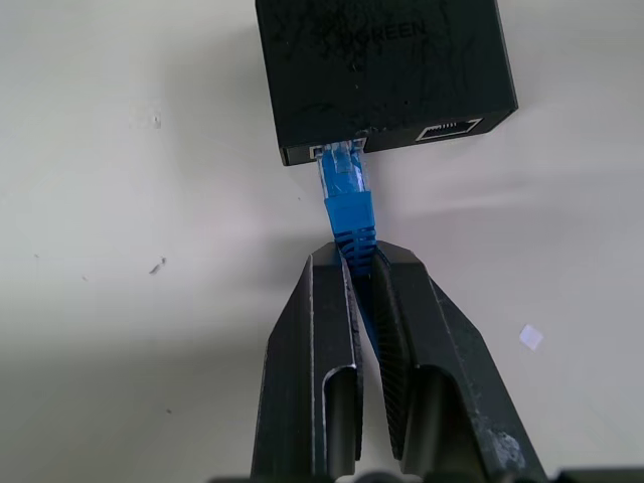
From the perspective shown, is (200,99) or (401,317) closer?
(401,317)

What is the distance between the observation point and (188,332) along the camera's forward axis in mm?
104

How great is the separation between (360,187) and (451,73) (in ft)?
0.10

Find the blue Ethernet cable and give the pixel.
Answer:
(346, 206)

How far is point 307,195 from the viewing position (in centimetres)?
10.6

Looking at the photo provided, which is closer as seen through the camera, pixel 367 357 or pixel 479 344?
pixel 479 344

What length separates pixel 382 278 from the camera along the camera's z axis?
7.7cm

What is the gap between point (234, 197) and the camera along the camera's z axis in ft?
0.35

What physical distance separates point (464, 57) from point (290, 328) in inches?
2.66

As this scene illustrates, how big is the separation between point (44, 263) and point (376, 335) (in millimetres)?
93

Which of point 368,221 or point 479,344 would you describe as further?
point 368,221

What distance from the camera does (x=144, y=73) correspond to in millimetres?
109

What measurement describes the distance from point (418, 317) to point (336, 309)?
0.01m

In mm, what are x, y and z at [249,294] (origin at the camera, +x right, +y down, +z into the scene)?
(-18, 14, 105)

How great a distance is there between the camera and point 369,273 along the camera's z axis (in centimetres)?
8.8

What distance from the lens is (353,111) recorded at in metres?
0.08

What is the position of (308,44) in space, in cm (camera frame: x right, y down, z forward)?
(-0.2, -4.2, 8.4)

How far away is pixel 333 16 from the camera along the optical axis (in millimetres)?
85
